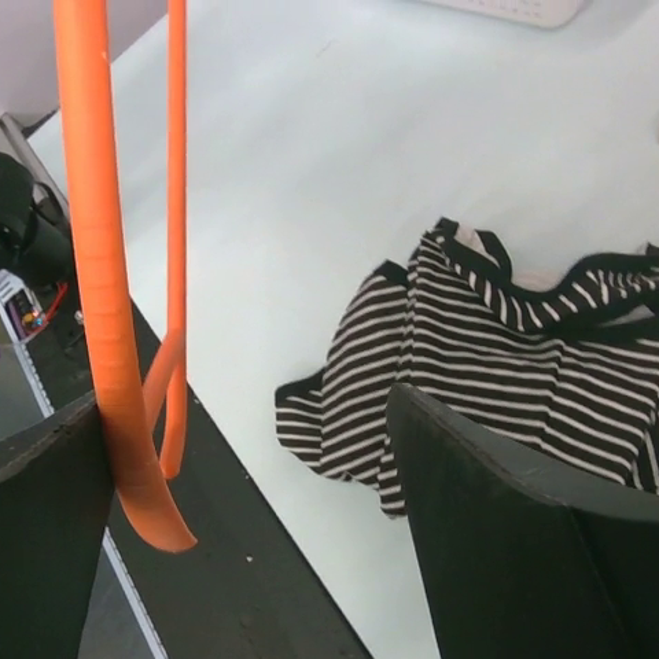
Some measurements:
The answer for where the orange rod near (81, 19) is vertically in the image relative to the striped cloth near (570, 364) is up.
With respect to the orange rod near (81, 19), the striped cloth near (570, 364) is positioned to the right in the frame.
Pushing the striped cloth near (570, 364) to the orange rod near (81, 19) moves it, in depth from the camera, closer
